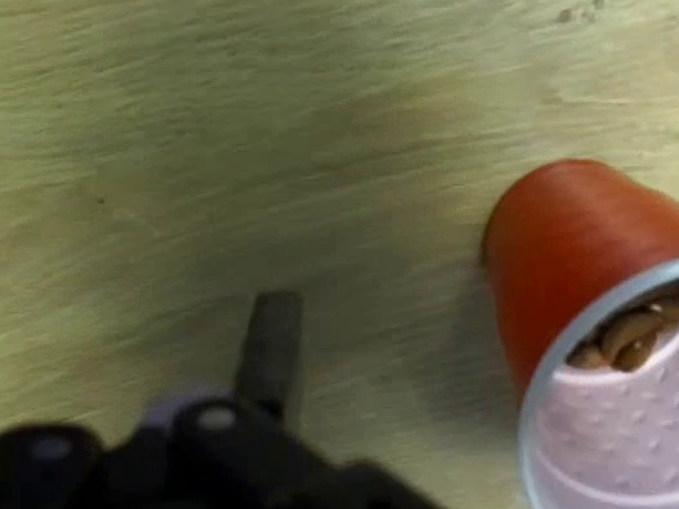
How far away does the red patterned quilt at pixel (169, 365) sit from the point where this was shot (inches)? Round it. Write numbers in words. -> No red patterned quilt in view
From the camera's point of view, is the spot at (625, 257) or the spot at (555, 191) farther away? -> The spot at (555, 191)
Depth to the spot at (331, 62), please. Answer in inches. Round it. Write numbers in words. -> Twelve inches
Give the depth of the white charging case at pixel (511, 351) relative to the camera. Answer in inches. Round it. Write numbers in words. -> Not in the image
